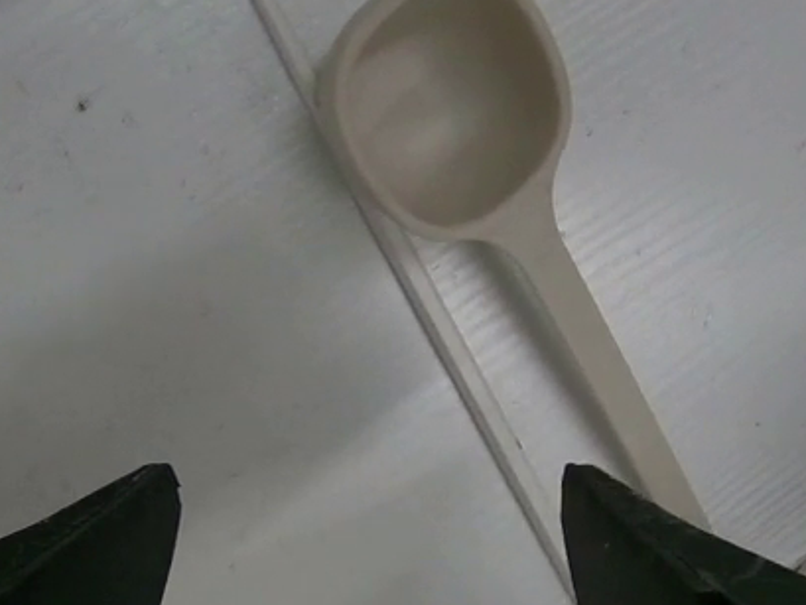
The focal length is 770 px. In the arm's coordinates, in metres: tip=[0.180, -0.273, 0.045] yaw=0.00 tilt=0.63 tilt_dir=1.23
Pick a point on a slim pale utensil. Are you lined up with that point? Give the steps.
Slim pale utensil: at (442, 81)
Where the gripper would land, going straight down: (331, 418)
Gap right in the picture ~ 0.025 m
Gap up in the picture ~ 0.075 m
Picture right, in the arm's axes = (cos(yaw), sin(yaw)) = (cos(0.00), sin(0.00)) = (1.000, 0.000)
Picture up, in the arm's axes = (-sin(yaw), cos(yaw)) = (0.000, 1.000)
Move = gap right * picture right + gap up * picture up = 0.025 * (1.000, 0.000) + 0.075 * (0.000, 1.000) = (0.025, 0.075) m
Target = tip + move = (0.180, -0.273) + (0.025, 0.075) = (0.205, -0.198) m
Length of the move = sqrt(0.025**2 + 0.075**2) = 0.079 m
Lined up (within 0.02 m)? 0.079 >= 0.02, so no
